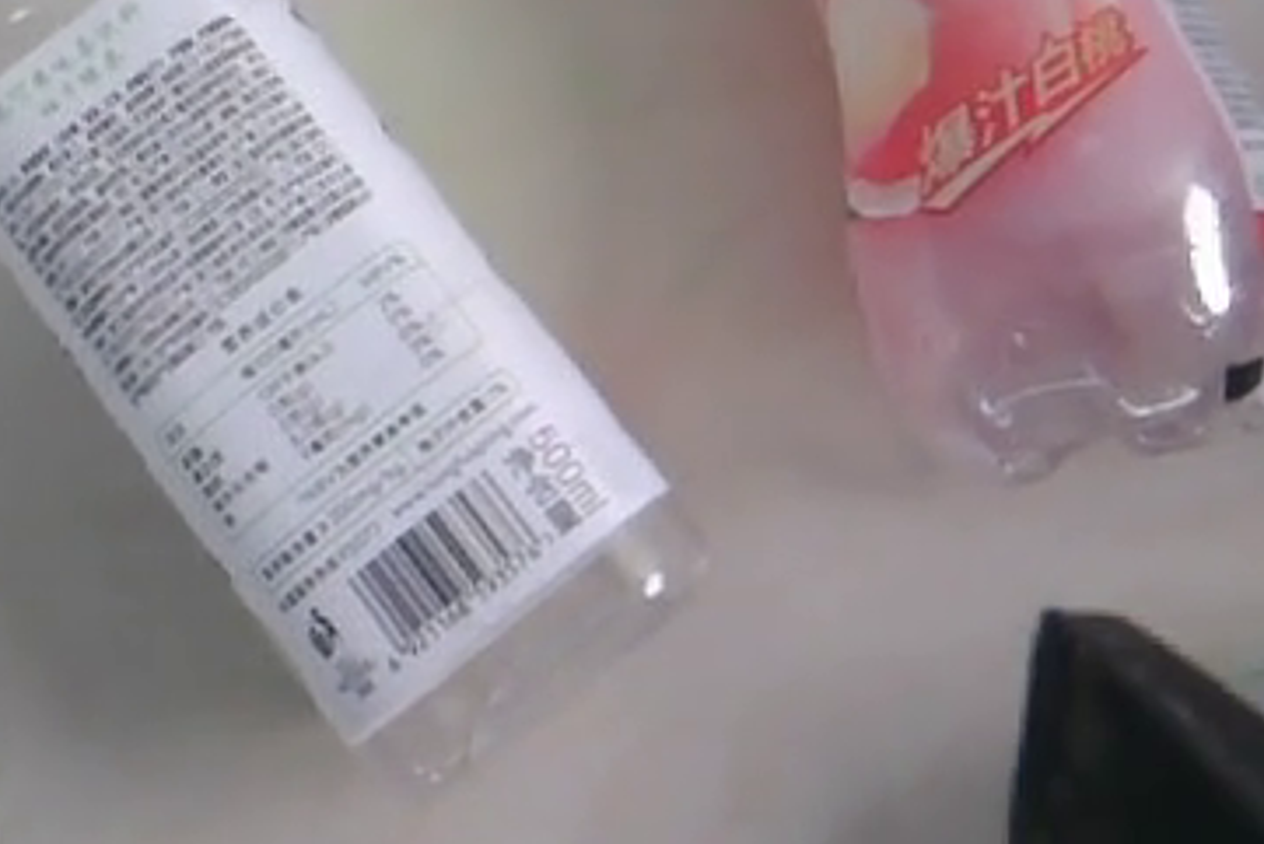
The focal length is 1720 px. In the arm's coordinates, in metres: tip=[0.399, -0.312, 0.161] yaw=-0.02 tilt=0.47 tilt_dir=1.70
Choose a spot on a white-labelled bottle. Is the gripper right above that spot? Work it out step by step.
White-labelled bottle: at (404, 471)
Where the gripper would land: (577, 588)
Offset right in the image ≈ -0.024 m
Offset up in the image ≈ 0.017 m
Image right, in the arm's axes = (cos(yaw), sin(yaw)) = (cos(-0.02), sin(-0.02)) = (1.000, -0.020)
Image up, in the arm's axes = (-sin(yaw), cos(yaw)) = (0.020, 1.000)
Move = offset right * image right + offset up * image up = -0.024 * (1.000, -0.020) + 0.017 * (0.020, 1.000) = (-0.024, 0.017) m
Goal = tip + move = (0.399, -0.312) + (-0.024, 0.017) = (0.375, -0.295) m
Length of the move = sqrt((-0.024)^2 + 0.017^2) = 0.029 m
Lined up (within 0.02 m)? 0.029 >= 0.02, so no
